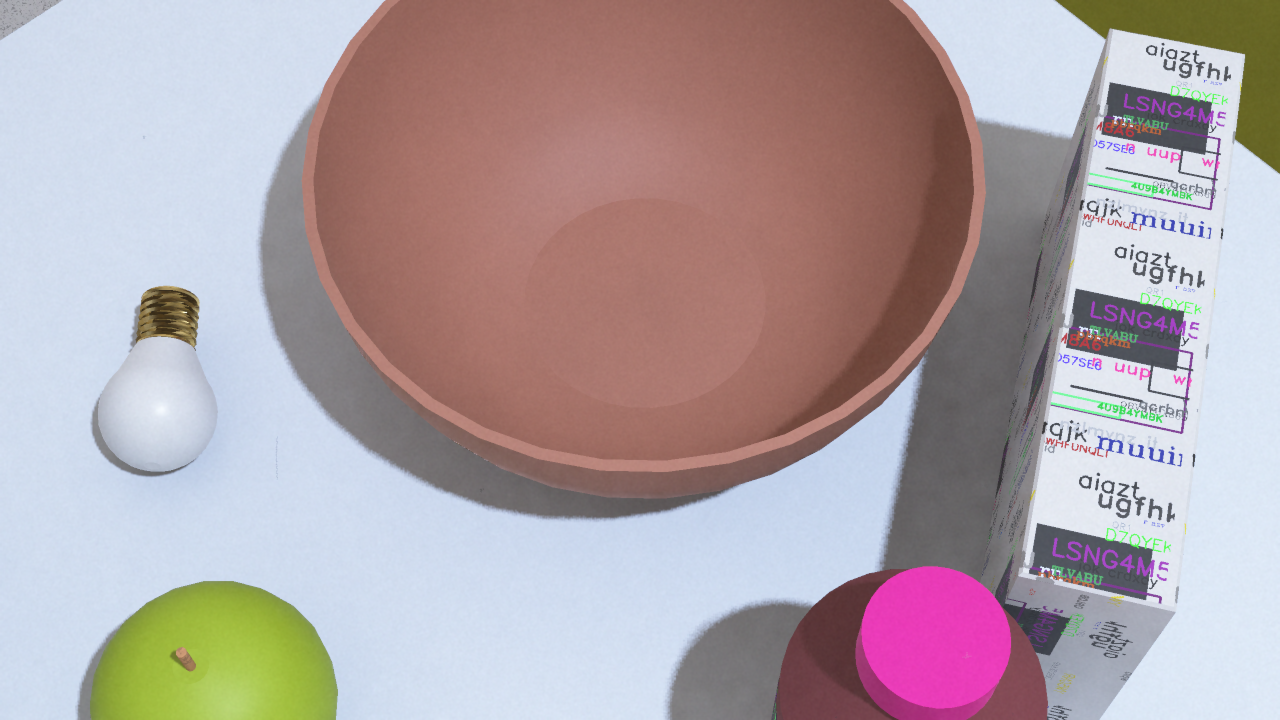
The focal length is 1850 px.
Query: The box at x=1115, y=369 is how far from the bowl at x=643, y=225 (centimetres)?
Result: About 17 cm apart.
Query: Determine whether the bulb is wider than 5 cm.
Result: No
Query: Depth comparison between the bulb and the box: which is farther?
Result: The bulb is farther.
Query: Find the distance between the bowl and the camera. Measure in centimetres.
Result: Close to 56 cm.
